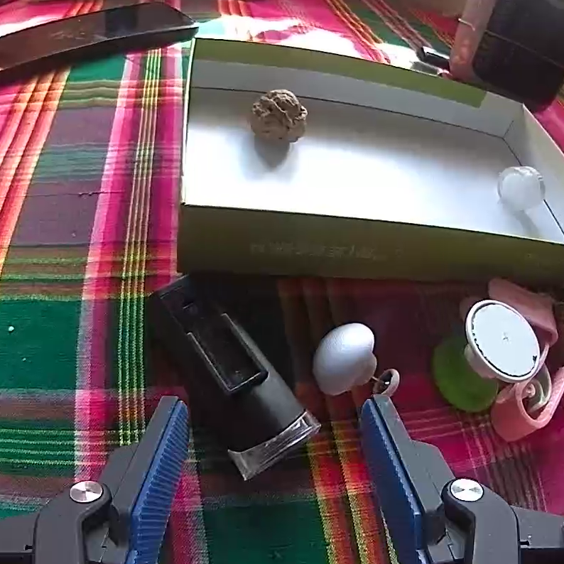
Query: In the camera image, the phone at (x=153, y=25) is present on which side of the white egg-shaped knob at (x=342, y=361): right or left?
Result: left
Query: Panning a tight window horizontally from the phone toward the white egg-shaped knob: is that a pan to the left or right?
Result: right
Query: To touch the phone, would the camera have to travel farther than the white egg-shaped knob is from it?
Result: yes
